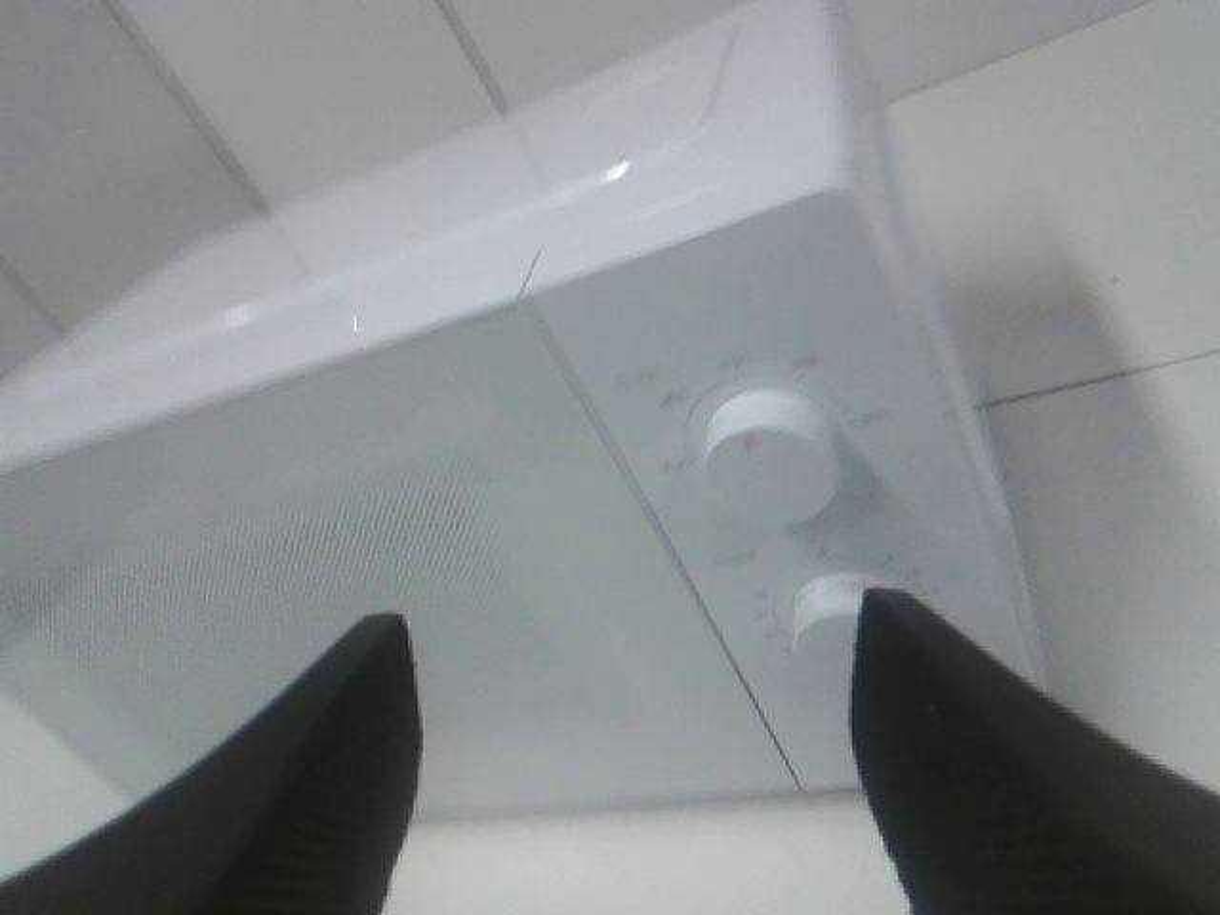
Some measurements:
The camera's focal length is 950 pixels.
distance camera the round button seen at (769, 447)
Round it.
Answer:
25 cm.
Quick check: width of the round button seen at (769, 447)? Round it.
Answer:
Roughly 3 cm.
